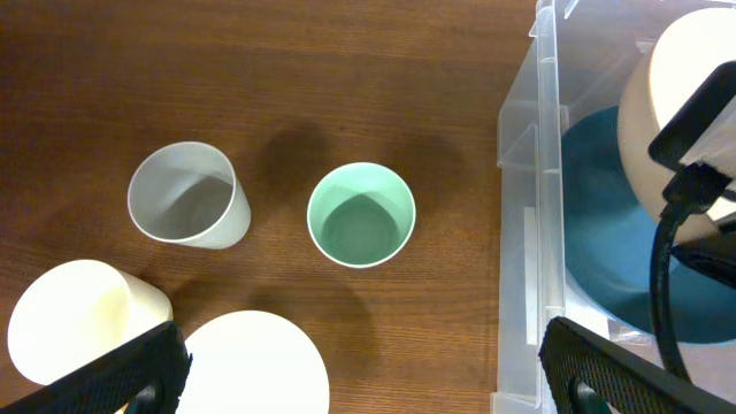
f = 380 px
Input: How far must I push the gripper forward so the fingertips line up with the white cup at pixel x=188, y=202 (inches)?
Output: Around 9.1 inches.
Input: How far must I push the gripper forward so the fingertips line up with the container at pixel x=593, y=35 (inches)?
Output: Around 9.8 inches.
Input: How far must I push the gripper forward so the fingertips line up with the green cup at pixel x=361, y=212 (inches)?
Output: Around 9.4 inches.
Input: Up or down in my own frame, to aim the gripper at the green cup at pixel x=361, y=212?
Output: Down.
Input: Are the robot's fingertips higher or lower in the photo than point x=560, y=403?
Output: Higher.
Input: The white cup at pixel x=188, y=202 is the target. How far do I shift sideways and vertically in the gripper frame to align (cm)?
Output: 16.2 centimeters to the left, 7.1 centimeters down.
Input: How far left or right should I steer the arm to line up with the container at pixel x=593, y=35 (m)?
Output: 0.177 meters to the right.
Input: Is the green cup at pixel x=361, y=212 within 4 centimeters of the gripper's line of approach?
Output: No.
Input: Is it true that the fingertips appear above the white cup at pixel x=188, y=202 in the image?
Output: No.
